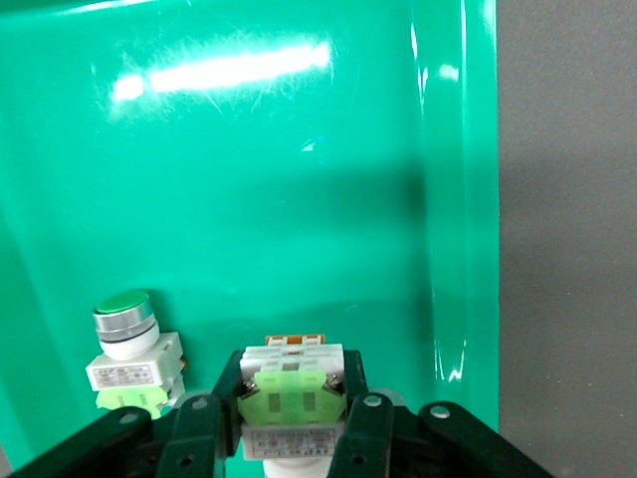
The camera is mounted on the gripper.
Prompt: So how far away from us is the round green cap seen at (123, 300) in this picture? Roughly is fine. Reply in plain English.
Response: The distance from the camera to the round green cap seen at (123, 300) is 20 cm.

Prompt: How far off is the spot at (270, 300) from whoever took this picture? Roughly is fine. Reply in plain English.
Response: The scene depth at the spot at (270, 300) is 21 cm.

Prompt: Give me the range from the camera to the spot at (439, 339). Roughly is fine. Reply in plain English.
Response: Seen from the camera, the spot at (439, 339) lies at a depth of 21 cm.

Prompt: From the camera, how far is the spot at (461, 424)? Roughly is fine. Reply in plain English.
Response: From the lens, the spot at (461, 424) is about 10 cm away.

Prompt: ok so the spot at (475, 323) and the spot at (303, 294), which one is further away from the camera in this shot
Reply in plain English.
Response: Between the spot at (303, 294) and the spot at (475, 323), the one that lies farther from the camera is the spot at (303, 294).

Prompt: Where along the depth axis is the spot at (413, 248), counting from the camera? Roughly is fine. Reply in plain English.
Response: The camera's distance to the spot at (413, 248) comes out to 20 cm.

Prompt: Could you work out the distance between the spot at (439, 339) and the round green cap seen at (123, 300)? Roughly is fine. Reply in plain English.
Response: The spot at (439, 339) and the round green cap seen at (123, 300) are 17 cm apart.

